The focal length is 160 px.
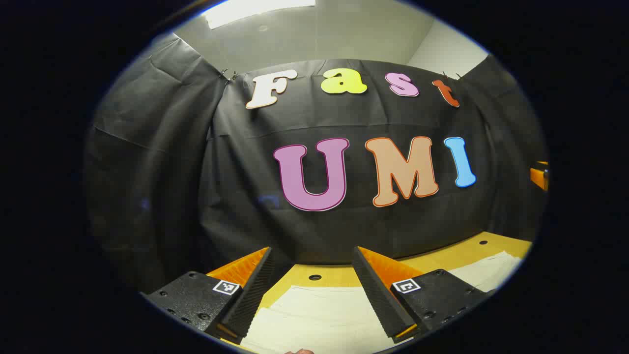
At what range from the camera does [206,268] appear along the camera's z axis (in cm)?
60.0

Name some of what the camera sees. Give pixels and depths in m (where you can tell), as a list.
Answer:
- black cloth wall (343, 221): 0.641 m
- wooden table (457, 255)

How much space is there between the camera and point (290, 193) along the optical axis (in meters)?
0.679

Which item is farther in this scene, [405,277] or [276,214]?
[276,214]

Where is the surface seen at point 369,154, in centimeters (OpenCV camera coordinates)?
(23.2, -12.7, 61.8)

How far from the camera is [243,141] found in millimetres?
715

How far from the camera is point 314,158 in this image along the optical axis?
0.664 meters

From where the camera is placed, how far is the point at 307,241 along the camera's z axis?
0.680 metres

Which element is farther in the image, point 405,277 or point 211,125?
point 211,125

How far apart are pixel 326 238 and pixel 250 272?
62.3 cm

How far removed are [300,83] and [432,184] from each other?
2.863 feet

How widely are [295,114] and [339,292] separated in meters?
0.884

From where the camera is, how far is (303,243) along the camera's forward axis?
68.5 centimetres

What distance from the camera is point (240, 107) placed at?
2.381 feet

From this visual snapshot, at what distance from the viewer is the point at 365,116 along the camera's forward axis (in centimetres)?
62.0

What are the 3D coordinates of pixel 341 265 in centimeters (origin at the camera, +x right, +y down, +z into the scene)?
(14.6, 50.3, 71.1)

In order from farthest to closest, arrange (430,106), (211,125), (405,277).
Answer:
(211,125), (430,106), (405,277)

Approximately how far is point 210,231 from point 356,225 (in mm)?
760
